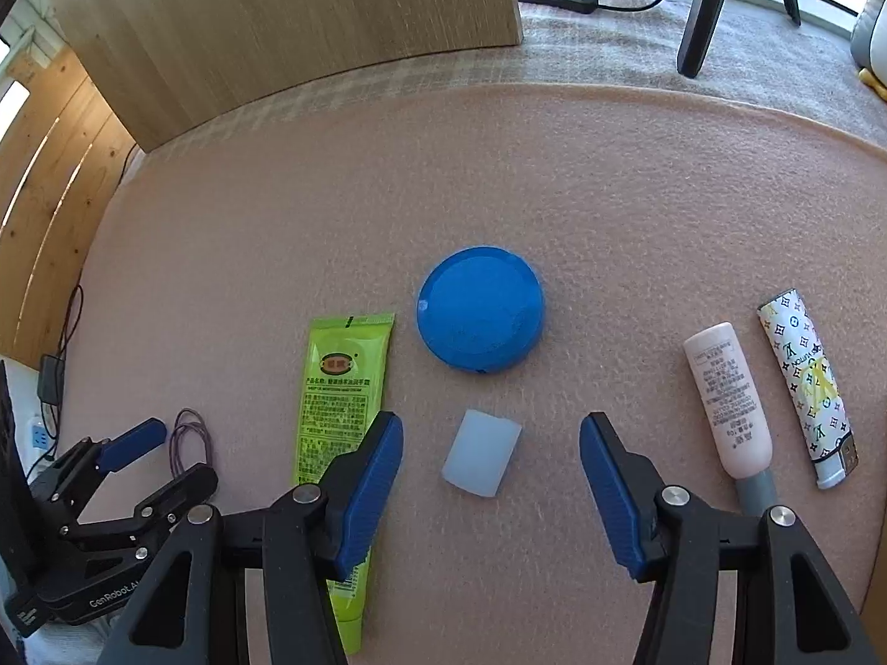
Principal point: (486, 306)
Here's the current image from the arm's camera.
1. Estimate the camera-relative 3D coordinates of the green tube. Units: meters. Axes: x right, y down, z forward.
(-0.063, 0.038, 0.150)
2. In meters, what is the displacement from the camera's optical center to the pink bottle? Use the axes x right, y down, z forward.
(0.081, 0.027, 0.110)
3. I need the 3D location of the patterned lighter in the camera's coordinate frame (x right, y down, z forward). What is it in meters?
(0.122, 0.025, 0.109)
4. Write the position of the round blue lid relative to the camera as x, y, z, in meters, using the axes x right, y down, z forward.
(-0.003, -0.005, 0.145)
